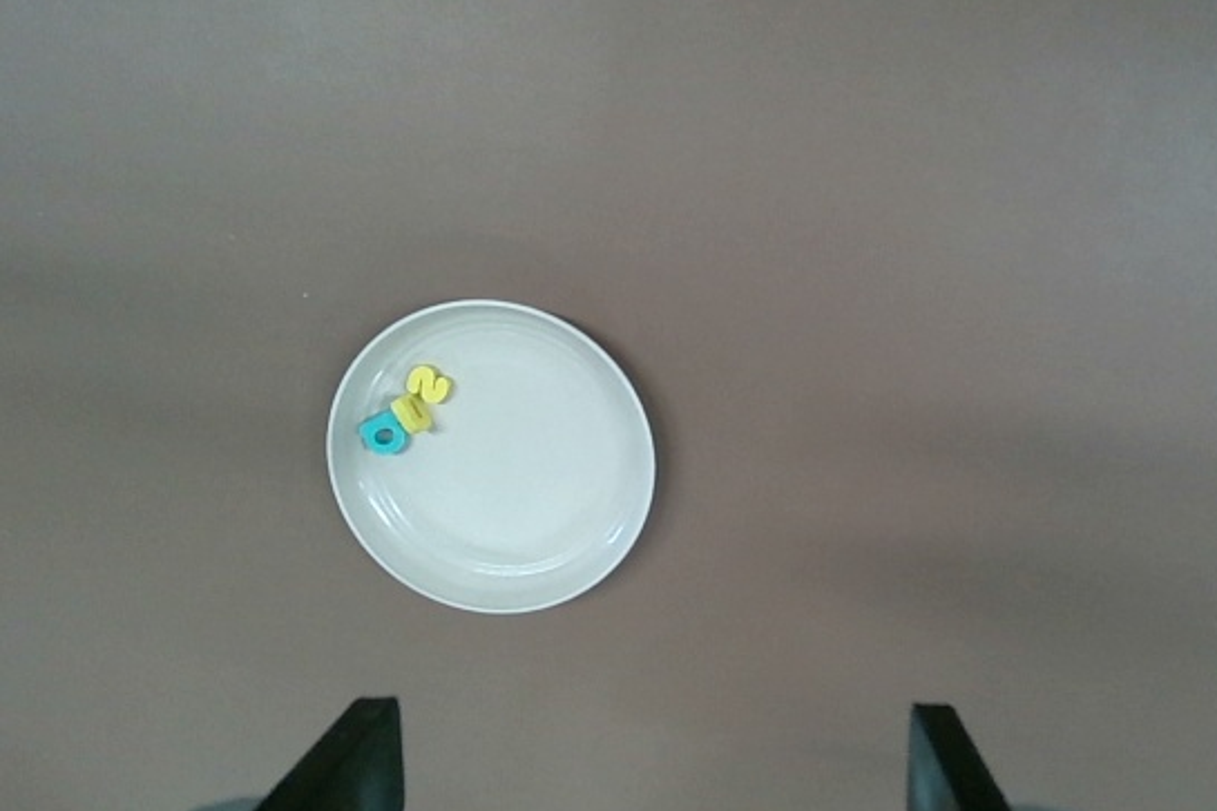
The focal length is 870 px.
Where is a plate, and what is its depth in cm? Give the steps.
Position in the image: (508, 506)
Edge pixels: (374, 340), (608, 573)
Size in the image = √((608 − 374)² + (573 − 340)²) = 330 px
Actual size ≈ 20.0 cm
Depth = focal length × actual size ÷ size in the image = 870 × 20.0 ÷ 330 = 52.7 cm
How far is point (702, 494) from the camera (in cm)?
55.3
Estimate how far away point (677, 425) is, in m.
0.541
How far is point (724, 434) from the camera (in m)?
0.543
